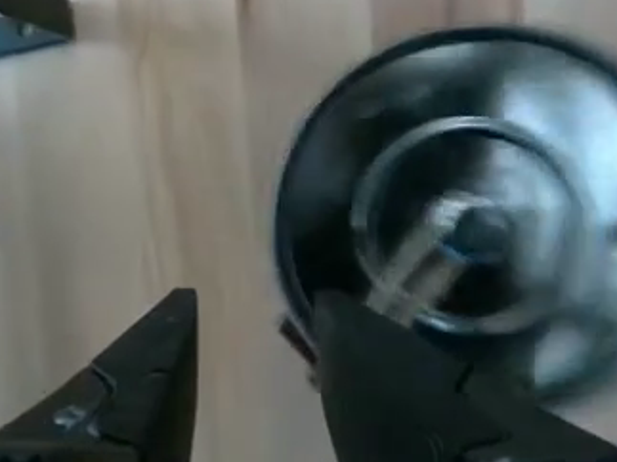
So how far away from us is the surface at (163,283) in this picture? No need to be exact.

8 in.

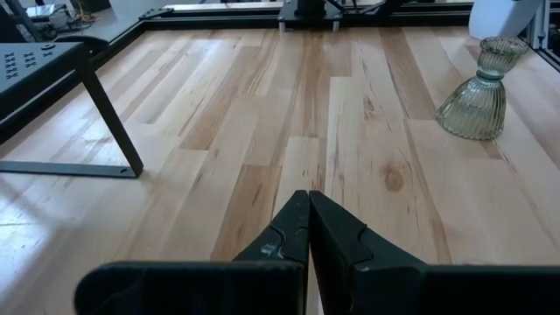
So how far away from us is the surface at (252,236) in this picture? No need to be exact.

9 in.

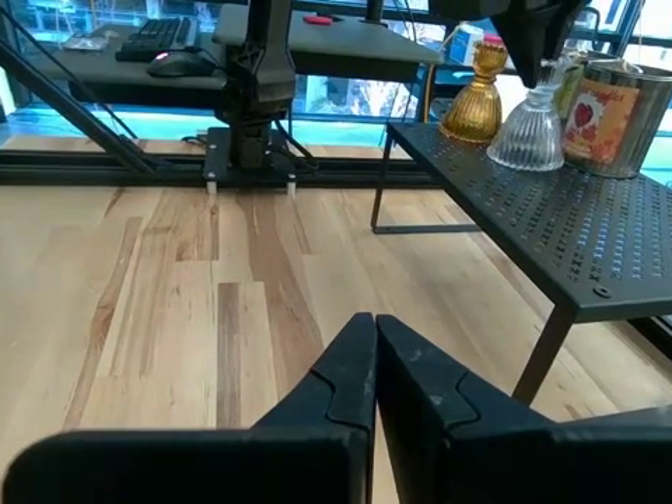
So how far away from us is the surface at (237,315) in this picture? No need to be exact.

16 in.

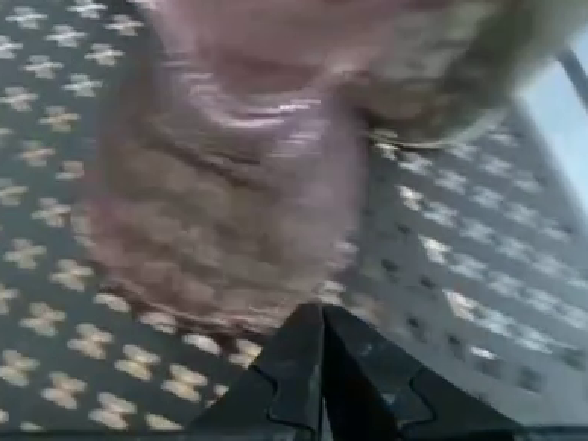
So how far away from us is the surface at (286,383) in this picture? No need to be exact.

3 in.

